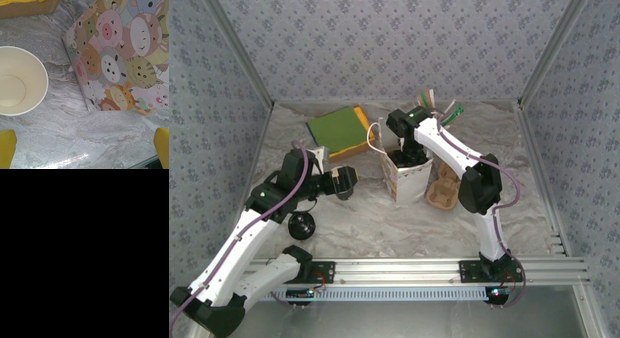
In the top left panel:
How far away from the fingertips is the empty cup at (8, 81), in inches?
Around 8.9 inches.
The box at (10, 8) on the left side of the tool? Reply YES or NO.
YES.
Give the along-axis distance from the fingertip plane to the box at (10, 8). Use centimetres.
Around 23.6 centimetres.
